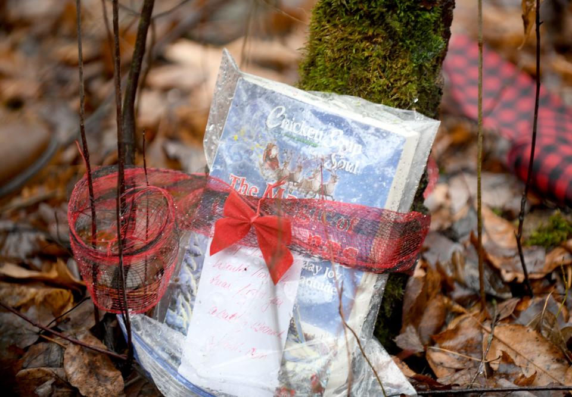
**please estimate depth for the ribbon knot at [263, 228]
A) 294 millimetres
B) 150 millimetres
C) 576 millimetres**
C

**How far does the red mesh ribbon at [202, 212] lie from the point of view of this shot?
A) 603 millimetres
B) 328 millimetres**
A

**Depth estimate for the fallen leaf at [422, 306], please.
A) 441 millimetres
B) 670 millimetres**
B

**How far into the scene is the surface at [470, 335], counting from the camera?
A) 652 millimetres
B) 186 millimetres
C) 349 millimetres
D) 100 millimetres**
A

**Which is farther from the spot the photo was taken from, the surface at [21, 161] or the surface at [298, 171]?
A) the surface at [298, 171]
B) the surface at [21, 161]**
B

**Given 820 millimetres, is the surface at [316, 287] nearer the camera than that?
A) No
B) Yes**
B

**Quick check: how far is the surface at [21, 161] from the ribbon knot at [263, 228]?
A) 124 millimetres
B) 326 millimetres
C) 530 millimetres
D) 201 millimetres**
C

